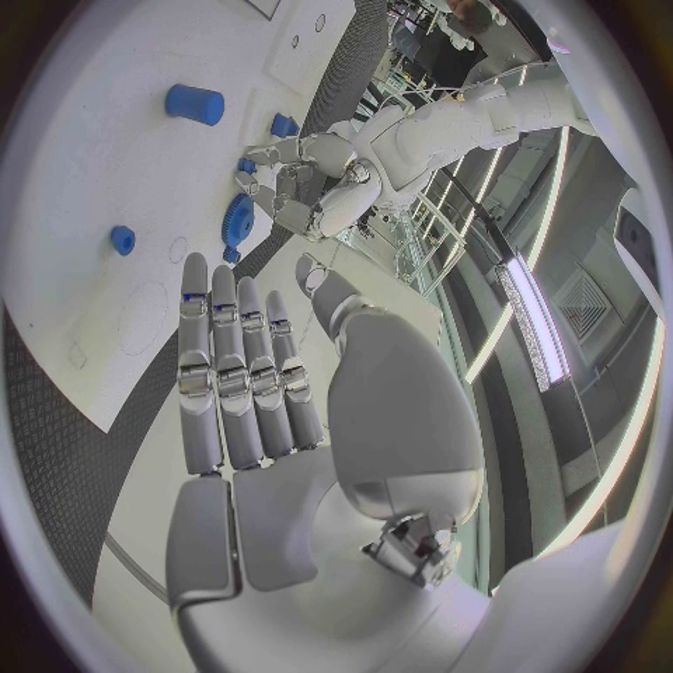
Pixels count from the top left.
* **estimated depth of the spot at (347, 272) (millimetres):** 1246
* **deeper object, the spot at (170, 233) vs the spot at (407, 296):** spot at (407, 296)
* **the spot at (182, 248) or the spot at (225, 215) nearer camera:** spot at (182, 248)
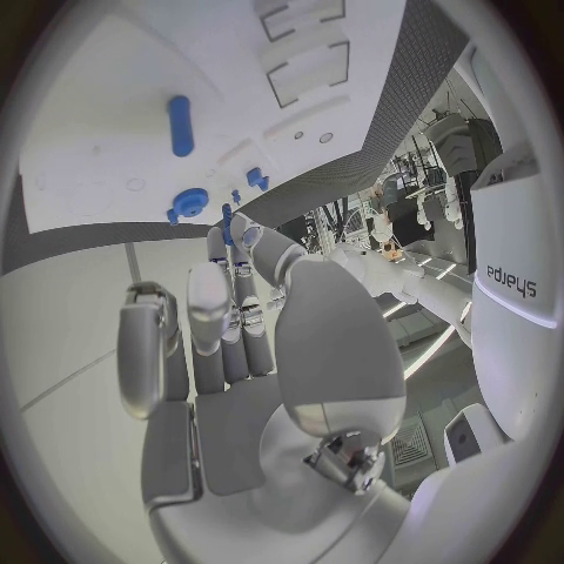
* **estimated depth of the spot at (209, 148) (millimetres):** 153
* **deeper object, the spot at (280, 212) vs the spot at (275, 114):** spot at (280, 212)
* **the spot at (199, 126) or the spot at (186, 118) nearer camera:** spot at (186, 118)
